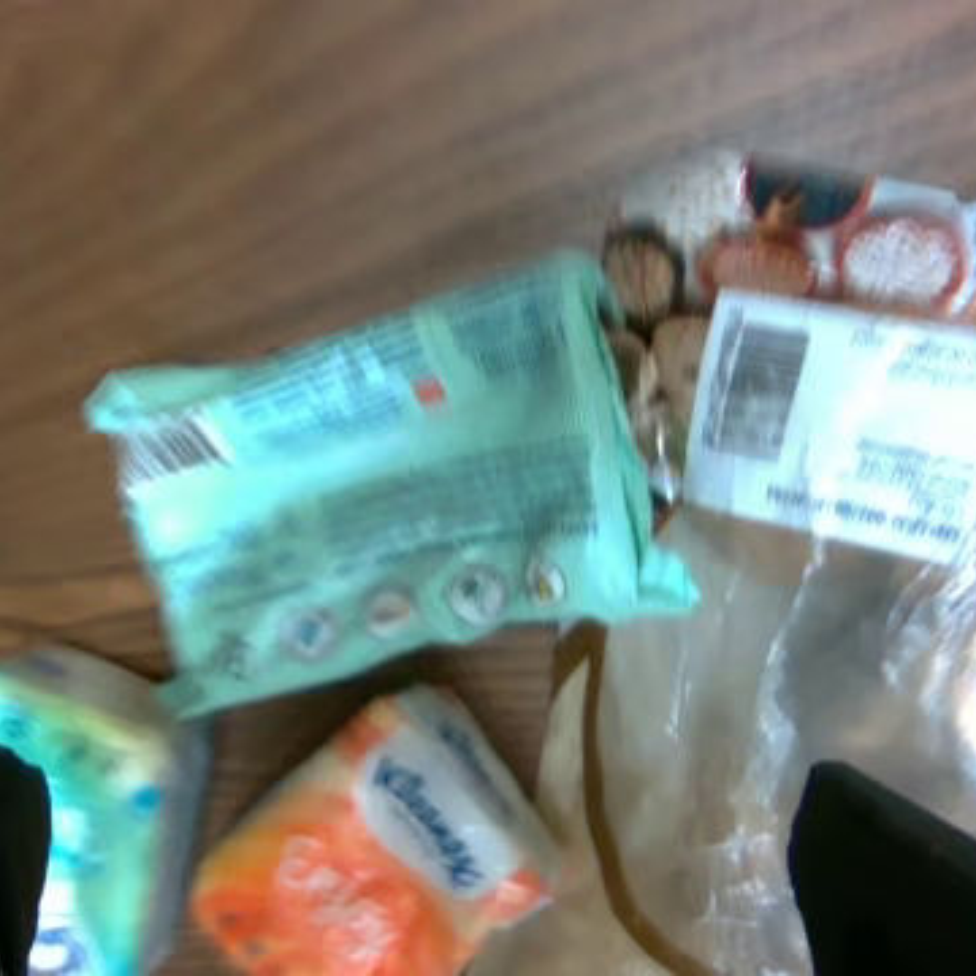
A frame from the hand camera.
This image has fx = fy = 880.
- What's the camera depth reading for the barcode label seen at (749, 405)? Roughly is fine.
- I'd estimate 157 millimeters.
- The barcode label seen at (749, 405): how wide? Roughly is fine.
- 12 millimeters, roughly.
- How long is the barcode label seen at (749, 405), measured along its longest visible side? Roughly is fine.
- It's 23 millimeters long.
